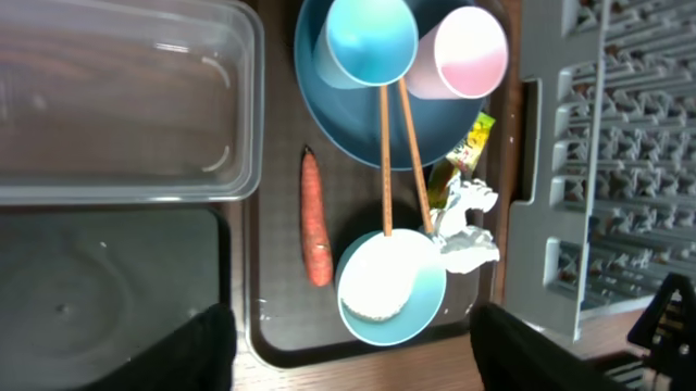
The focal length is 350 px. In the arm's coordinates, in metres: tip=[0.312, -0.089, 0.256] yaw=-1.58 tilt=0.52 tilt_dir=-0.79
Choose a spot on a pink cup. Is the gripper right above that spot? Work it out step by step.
Pink cup: pixel (460, 64)
Where the gripper would land: (247, 205)
Gap right in the image ≈ 0.194 m
Gap up in the image ≈ 0.137 m
Image right, in the arm's axes = (cos(yaw), sin(yaw)) = (cos(-1.58), sin(-1.58)) = (-0.009, -1.000)
Image up, in the arm's axes = (-sin(yaw), cos(yaw)) = (1.000, -0.009)
Move = gap right * image right + gap up * image up = 0.194 * (-0.009, -1.000) + 0.137 * (1.000, -0.009) = (0.135, -0.195) m
Goal = tip + move = (0.312, -0.089) + (0.135, -0.195) = (0.447, -0.284) m
Distance to move = sqrt(0.135^2 + (-0.195)^2) = 0.237 m
Lined up (within 0.02 m)? 0.237 >= 0.02, so no
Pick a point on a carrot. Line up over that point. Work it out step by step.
Carrot: pixel (315, 237)
Where the gripper would land: (247, 205)
Gap right in the image ≈ 0.061 m
Gap up in the image ≈ -0.030 m
Image right, in the arm's axes = (cos(yaw), sin(yaw)) = (cos(-1.58), sin(-1.58)) = (-0.009, -1.000)
Image up, in the arm's axes = (-sin(yaw), cos(yaw)) = (1.000, -0.009)
Move = gap right * image right + gap up * image up = 0.061 * (-0.009, -1.000) + (-0.030) * (1.000, -0.009) = (-0.031, -0.061) m
Goal = tip + move = (0.312, -0.089) + (-0.031, -0.061) = (0.281, -0.150) m
Distance to move = sqrt((-0.031)^2 + (-0.061)^2) = 0.068 m
Lined up to begin with (within 0.02 m)? 0.068 >= 0.02, so no
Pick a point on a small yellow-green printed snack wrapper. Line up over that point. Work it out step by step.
Small yellow-green printed snack wrapper: pixel (464, 155)
Where the gripper would land: (247, 205)
Gap right in the image ≈ 0.242 m
Gap up in the image ≈ 0.051 m
Image right, in the arm's axes = (cos(yaw), sin(yaw)) = (cos(-1.58), sin(-1.58)) = (-0.009, -1.000)
Image up, in the arm's axes = (-sin(yaw), cos(yaw)) = (1.000, -0.009)
Move = gap right * image right + gap up * image up = 0.242 * (-0.009, -1.000) + 0.051 * (1.000, -0.009) = (0.049, -0.242) m
Goal = tip + move = (0.312, -0.089) + (0.049, -0.242) = (0.361, -0.331) m
Distance to move = sqrt(0.049^2 + (-0.242)^2) = 0.247 m
Lined up to begin with (within 0.02 m)? 0.247 >= 0.02, so no
